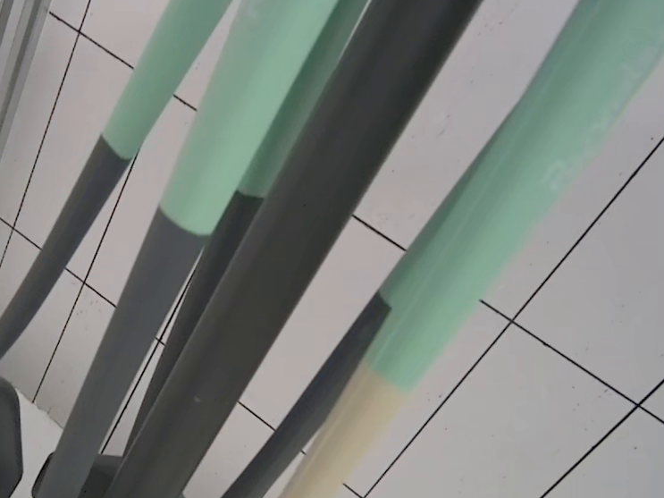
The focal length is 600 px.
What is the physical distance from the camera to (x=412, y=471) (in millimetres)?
449

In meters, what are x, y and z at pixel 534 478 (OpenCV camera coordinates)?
(0.126, 0.143, 0.433)

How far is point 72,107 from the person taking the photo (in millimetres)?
434

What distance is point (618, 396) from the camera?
0.41 metres

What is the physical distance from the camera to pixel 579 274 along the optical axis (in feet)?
1.33

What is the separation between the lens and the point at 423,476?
1.470 feet

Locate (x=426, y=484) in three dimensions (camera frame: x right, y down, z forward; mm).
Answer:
(62, 157, 448)

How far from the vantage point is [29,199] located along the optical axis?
456mm

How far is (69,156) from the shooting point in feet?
1.45

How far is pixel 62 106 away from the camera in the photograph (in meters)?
0.43

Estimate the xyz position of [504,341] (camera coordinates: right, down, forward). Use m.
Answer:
(0.102, 0.057, 0.420)

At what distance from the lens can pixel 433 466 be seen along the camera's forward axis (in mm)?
445
